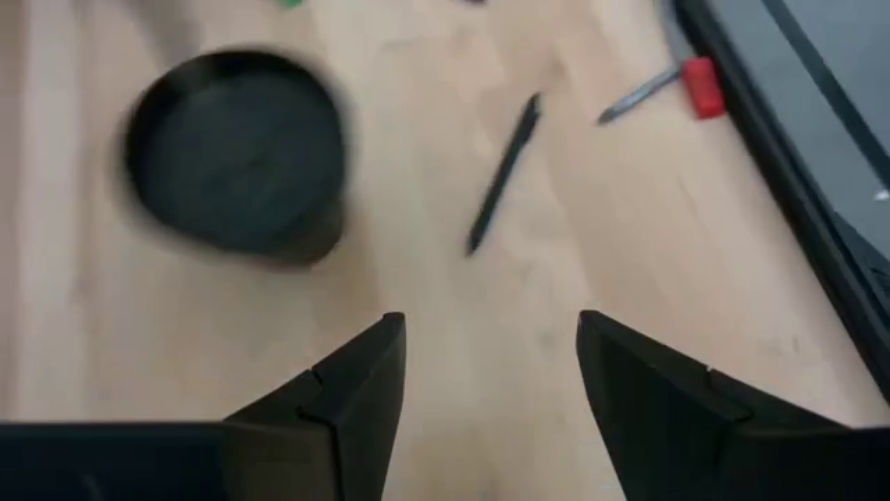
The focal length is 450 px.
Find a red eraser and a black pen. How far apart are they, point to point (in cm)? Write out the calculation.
Red eraser: pixel (700, 74), depth ≈ 35.4 cm
Black pen: pixel (526, 124), depth ≈ 34.2 cm
Difference in the image plane ≈ 14.7 cm
Depth difference = 35.4 - 34.2 = 1.2 cm
Straight-line distance = √(difference in the image plane² + depth difference²) = √(14.7² + 1.2²) = 14.7 cm
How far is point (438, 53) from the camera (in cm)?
36.9
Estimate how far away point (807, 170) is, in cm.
32.7
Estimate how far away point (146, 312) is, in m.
0.295
